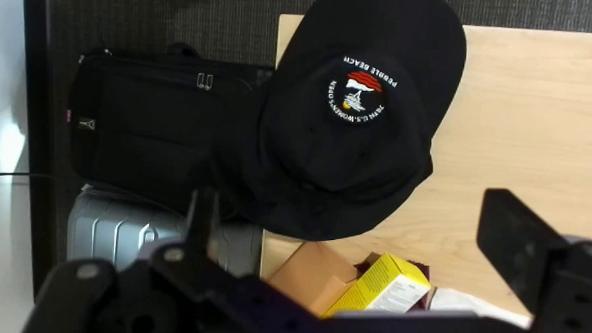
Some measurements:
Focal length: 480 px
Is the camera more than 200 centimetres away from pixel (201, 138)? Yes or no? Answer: no
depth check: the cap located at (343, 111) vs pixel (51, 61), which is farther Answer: Pixel (51, 61), it's more distant.
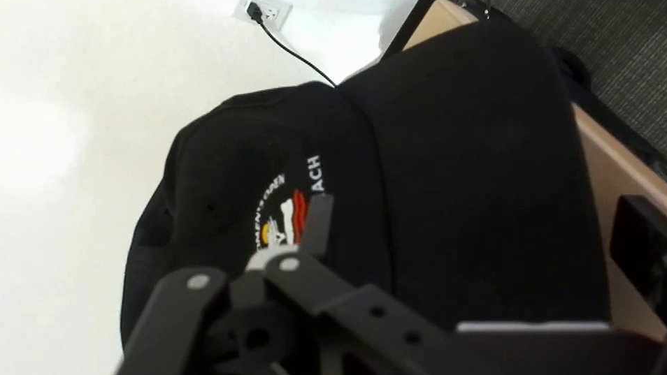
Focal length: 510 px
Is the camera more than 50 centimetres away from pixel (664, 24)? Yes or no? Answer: yes
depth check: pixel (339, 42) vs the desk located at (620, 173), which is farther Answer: Pixel (339, 42), it's more distant.
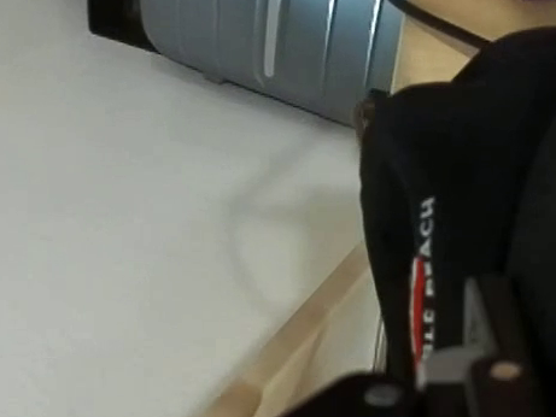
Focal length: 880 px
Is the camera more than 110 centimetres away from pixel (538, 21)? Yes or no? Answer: no
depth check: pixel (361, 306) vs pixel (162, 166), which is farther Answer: Pixel (162, 166), it's more distant.
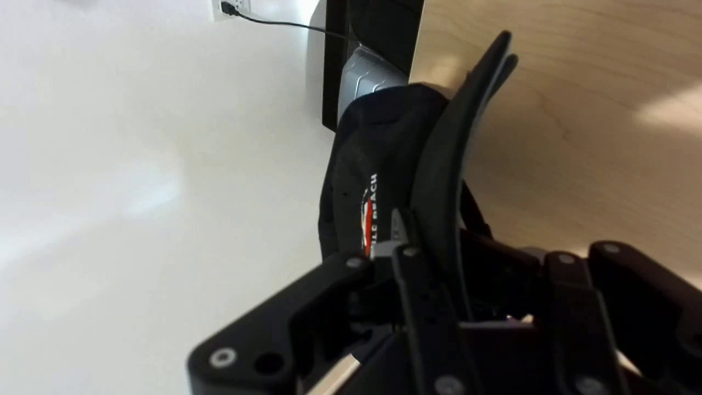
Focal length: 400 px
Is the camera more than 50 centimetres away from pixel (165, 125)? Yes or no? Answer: yes
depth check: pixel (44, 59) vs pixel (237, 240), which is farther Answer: Pixel (237, 240), it's more distant.
